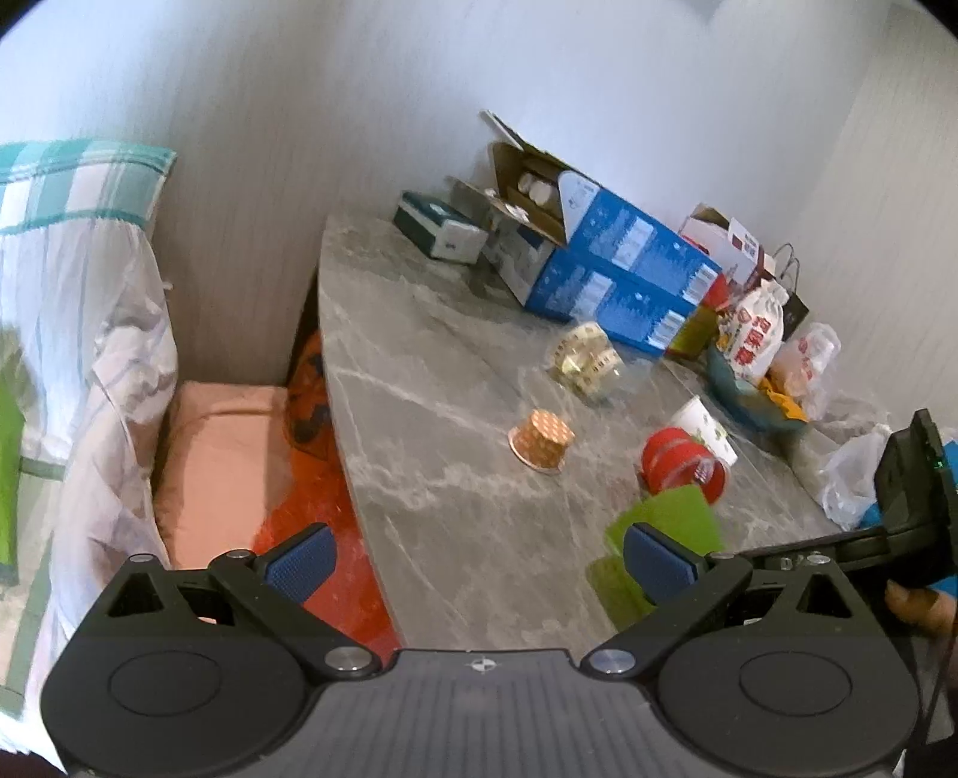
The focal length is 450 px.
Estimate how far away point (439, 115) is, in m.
0.60
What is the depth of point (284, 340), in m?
0.79
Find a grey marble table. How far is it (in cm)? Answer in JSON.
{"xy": [420, 371], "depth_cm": 38.3}
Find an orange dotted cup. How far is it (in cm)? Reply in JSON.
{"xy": [541, 440], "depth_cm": 33.8}
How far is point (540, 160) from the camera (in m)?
0.63
